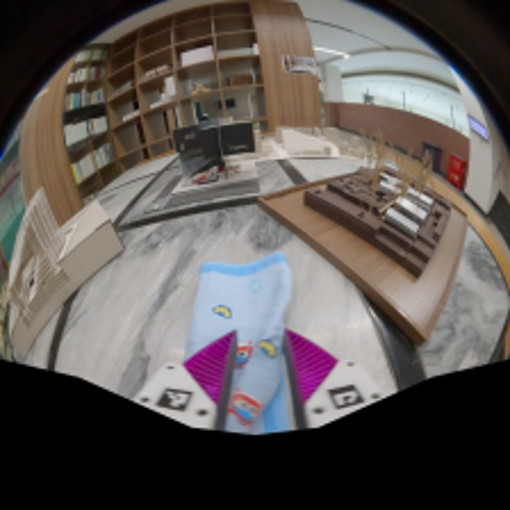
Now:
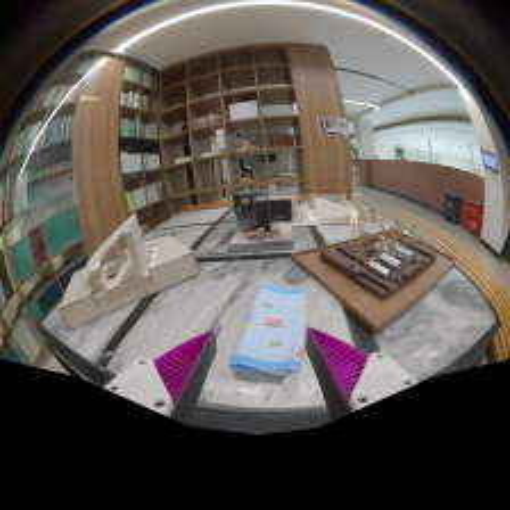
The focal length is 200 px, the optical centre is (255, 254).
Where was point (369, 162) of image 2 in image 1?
[337, 105]
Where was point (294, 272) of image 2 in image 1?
[266, 227]
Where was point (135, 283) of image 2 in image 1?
[49, 286]
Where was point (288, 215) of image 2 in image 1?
[248, 144]
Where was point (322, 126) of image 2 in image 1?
[286, 64]
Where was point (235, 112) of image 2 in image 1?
[187, 59]
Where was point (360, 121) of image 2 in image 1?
[327, 67]
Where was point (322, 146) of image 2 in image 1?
[286, 84]
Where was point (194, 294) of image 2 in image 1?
[115, 288]
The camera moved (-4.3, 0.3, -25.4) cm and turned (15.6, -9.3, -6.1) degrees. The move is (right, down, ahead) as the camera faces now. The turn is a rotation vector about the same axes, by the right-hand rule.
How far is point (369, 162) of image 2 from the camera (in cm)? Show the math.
In image 1: (337, 105)
Lens distortion: too large to triangulate
Depth by eye ≈ 588.9 cm
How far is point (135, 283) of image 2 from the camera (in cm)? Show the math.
In image 1: (49, 286)
Lens distortion: too large to triangulate
Depth by eye ≈ 54.3 cm
